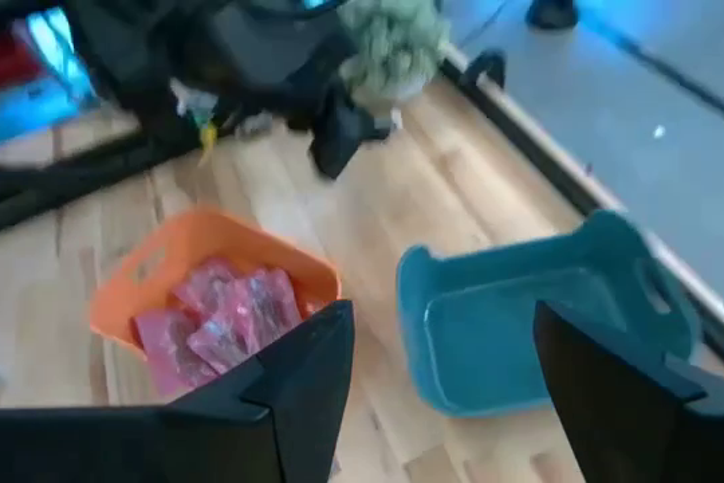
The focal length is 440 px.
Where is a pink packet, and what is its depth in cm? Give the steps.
Pixel: (200, 290)
Edges: (188, 306), (229, 265)
Size in pixels = √((229 - 188)² + (306 - 265)²) = 58 px
Real size ≈ 5.4 cm
Distance = focal length × real size / size in pixels = 440 × 5.4 / 58 = 41.0 cm
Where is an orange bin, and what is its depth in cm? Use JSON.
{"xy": [203, 234], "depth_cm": 43.3}
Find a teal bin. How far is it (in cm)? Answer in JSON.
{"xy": [471, 294], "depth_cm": 41.6}
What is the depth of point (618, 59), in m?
1.91
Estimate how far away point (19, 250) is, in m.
0.52
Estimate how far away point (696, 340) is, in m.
0.30
